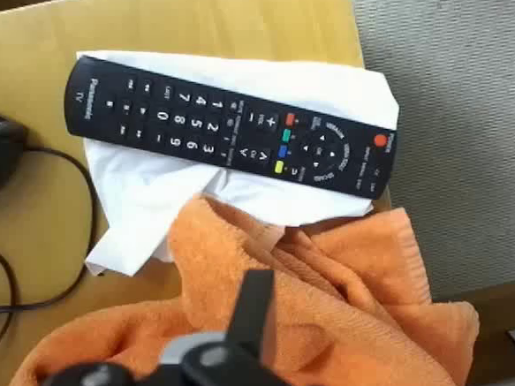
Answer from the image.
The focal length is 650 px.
how long the black Panasonic remote in real life
Tell me briefly. -> around 21 cm
How wide does the hand have to open to take the black Panasonic remote? Tell me briefly. -> Maybe 5 cm.
